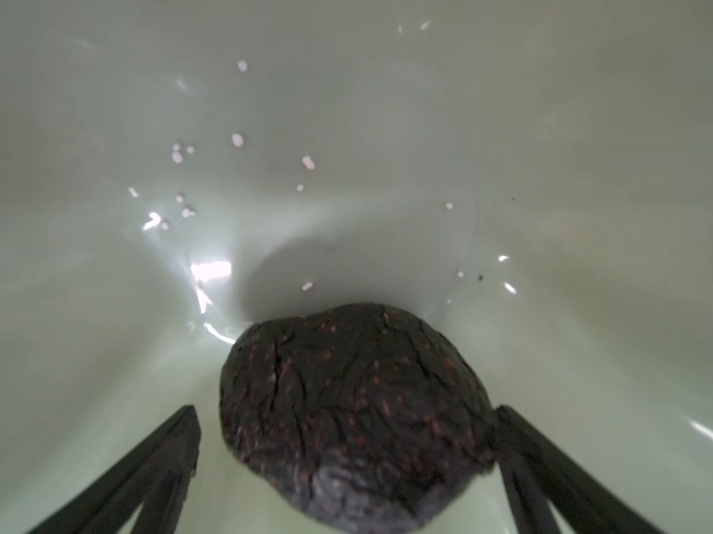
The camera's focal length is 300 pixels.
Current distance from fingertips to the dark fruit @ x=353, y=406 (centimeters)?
2.3 centimeters
